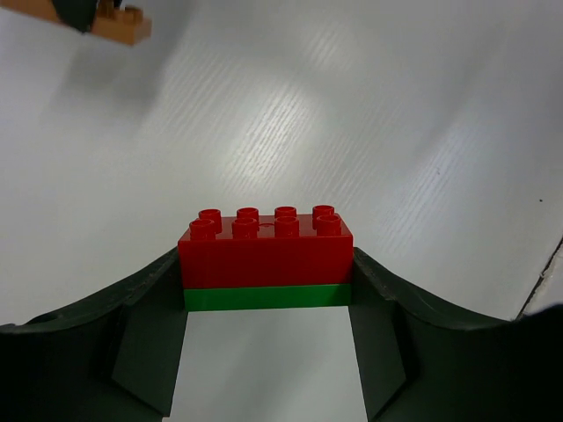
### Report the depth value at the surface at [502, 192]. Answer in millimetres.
286 mm.

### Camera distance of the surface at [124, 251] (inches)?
10 in.

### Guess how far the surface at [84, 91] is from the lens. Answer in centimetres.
25 cm.

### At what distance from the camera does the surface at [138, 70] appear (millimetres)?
253 mm.

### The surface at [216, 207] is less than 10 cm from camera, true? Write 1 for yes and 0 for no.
0

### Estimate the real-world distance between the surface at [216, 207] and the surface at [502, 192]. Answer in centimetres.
24 cm.

